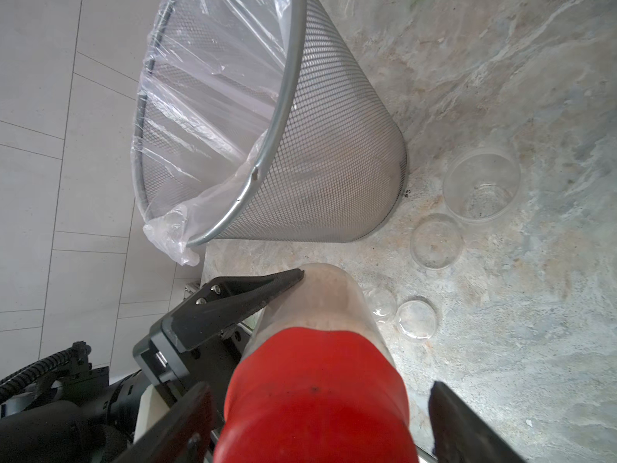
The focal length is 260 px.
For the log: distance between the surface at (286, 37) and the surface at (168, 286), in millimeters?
My estimate is 761 mm.

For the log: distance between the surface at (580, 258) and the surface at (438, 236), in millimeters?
My estimate is 144 mm.

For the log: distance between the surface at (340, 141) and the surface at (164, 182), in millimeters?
My estimate is 220 mm.

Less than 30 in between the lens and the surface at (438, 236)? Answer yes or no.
Yes

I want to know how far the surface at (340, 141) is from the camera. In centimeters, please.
Around 23.9 cm.

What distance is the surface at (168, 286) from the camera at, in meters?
I'd estimate 0.767 m.

